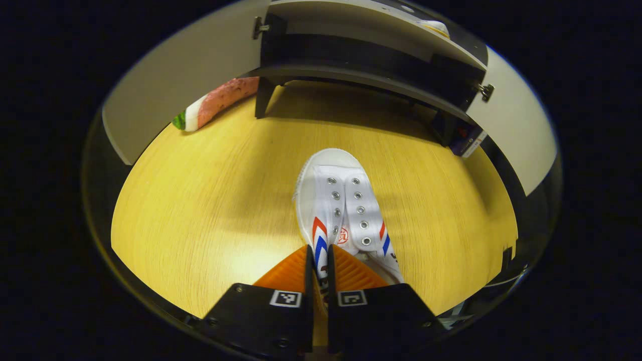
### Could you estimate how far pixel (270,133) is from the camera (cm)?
25.0 cm from the camera.

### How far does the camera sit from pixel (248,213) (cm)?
Looks like 16.9 cm.

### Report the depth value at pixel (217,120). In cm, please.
I'd estimate 26.2 cm.

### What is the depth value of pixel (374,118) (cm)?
The depth is 31.5 cm.

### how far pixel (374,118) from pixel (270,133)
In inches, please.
8.8 in or so.

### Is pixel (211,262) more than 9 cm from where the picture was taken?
Yes.

